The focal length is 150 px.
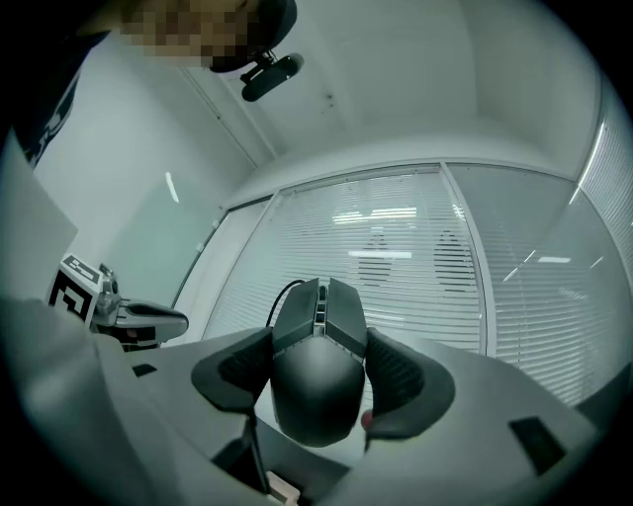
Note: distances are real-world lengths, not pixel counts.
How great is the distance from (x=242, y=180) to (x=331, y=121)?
61.75 inches

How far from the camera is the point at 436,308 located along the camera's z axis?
40.9 centimetres

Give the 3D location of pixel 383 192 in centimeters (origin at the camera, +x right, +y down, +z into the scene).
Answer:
(39.2, -35.5, 82.0)

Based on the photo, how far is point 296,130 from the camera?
6.027 feet

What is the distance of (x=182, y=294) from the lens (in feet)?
4.005

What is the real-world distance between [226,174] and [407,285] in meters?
2.484

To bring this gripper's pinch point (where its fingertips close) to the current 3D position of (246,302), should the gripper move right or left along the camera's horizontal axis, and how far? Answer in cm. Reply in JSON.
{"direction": "left", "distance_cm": 38.4}

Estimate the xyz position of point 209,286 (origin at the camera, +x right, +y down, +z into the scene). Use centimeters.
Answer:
(-91.7, 29.4, 108.6)

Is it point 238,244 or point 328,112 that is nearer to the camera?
point 238,244

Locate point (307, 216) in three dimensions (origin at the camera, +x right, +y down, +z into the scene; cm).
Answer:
(-7.1, -22.9, 97.3)

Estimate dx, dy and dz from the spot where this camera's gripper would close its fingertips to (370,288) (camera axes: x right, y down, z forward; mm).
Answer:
(211, 89, 446)

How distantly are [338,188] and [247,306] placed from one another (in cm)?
96.5

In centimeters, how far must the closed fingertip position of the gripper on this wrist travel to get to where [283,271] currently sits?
70.2

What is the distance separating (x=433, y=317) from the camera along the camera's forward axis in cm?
39.9

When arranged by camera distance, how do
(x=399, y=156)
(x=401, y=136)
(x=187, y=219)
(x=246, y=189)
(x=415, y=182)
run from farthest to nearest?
(x=246, y=189), (x=187, y=219), (x=401, y=136), (x=399, y=156), (x=415, y=182)

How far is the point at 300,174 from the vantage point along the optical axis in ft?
4.457

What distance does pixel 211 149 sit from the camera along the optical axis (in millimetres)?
1612

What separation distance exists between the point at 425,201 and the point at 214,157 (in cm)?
250.6

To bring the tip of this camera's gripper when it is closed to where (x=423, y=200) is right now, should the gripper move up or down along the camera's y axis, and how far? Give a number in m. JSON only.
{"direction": "up", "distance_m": 0.325}

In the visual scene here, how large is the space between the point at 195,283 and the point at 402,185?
1905 mm

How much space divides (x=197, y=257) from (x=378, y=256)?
1.872m

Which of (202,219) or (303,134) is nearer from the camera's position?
(202,219)

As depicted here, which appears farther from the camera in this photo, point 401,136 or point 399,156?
point 401,136

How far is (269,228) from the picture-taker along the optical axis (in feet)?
3.523

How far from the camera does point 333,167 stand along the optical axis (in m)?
1.184

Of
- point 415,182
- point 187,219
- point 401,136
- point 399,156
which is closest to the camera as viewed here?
point 415,182

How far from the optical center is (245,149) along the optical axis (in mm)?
2070
